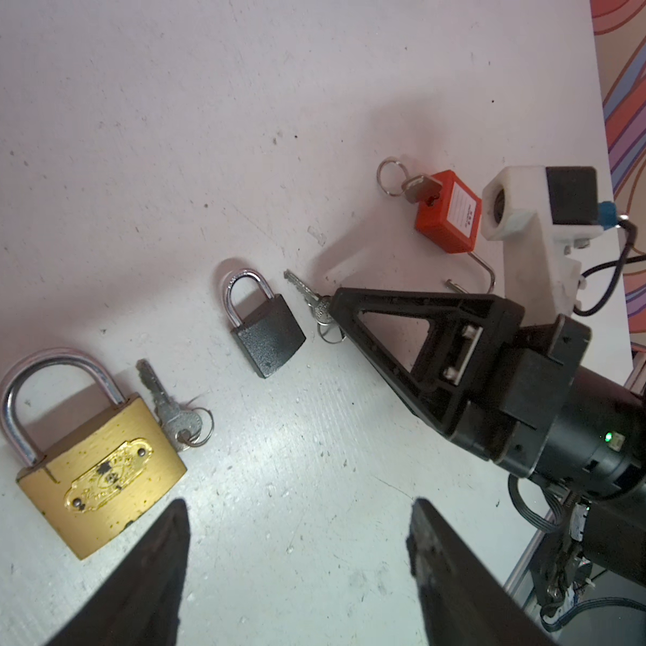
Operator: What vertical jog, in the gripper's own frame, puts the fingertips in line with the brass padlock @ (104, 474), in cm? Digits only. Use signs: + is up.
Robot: -2.5
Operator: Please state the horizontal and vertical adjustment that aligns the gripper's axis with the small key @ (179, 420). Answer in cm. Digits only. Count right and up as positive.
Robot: (-5.4, -2.8)
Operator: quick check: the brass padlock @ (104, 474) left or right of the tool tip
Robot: left
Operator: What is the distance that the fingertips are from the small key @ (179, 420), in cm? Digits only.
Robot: 9.3
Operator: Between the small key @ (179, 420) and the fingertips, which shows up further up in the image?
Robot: the small key @ (179, 420)
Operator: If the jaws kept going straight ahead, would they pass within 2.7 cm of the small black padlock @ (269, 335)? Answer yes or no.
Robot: yes
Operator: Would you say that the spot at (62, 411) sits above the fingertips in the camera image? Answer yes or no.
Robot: yes
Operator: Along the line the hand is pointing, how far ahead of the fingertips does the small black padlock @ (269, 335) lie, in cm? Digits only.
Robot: 9.9
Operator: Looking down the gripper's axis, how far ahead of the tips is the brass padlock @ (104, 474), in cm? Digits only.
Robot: 3.8
